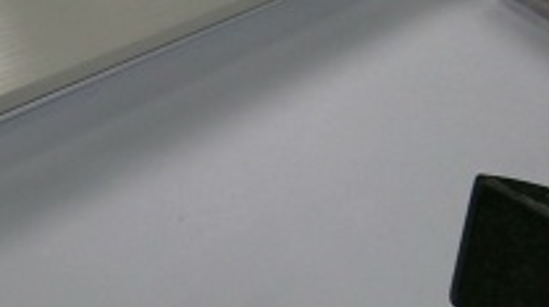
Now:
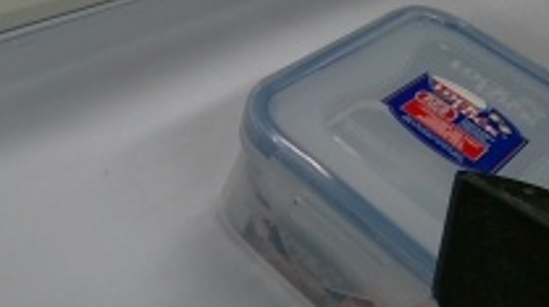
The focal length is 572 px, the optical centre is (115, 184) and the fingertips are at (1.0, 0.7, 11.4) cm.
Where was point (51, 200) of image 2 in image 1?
[129, 248]
